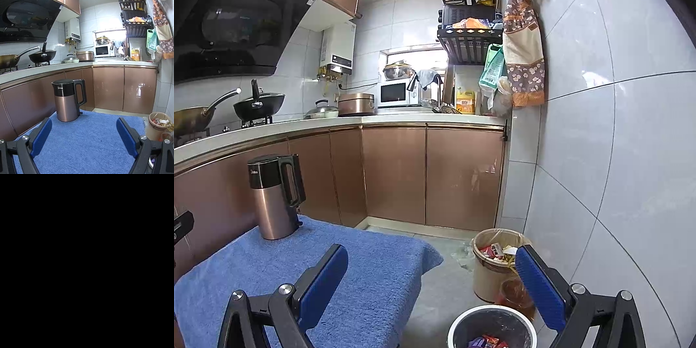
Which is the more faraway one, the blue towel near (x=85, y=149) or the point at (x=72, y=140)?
The more distant is the point at (x=72, y=140).
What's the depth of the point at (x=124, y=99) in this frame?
1.23 m.
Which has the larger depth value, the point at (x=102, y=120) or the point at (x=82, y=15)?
It would be the point at (x=82, y=15).
